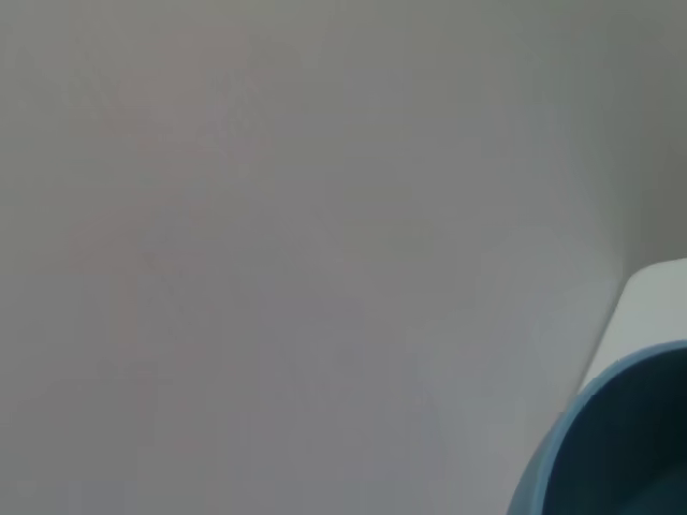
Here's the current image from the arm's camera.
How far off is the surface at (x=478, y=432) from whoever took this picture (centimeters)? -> 44.7cm
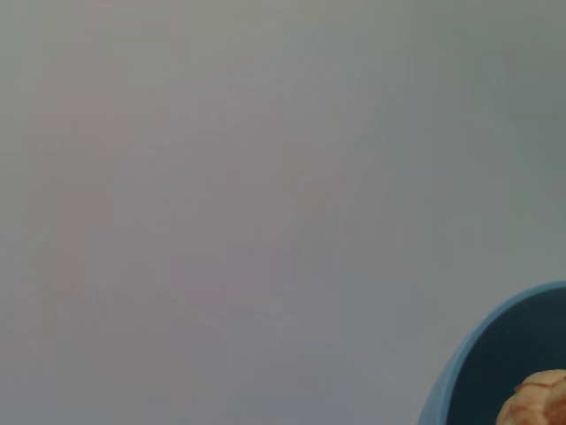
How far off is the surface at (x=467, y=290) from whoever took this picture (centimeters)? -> 47.3cm
